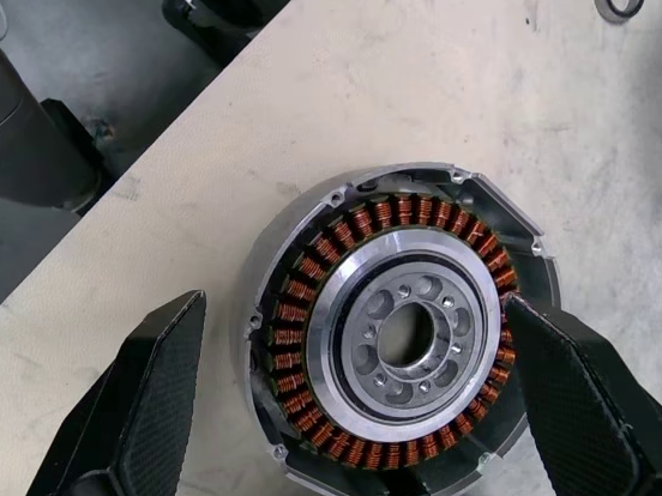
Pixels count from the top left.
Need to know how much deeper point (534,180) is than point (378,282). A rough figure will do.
I'd say 52 millimetres.
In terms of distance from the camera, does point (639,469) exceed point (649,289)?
nope
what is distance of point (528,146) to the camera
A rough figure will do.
Point (528,146) sits about 168 millimetres away.
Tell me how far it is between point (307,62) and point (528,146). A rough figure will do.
Estimated: 84 millimetres.
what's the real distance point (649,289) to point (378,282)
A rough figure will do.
136 millimetres or so.
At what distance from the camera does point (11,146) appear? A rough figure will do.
Estimated at 299 millimetres.
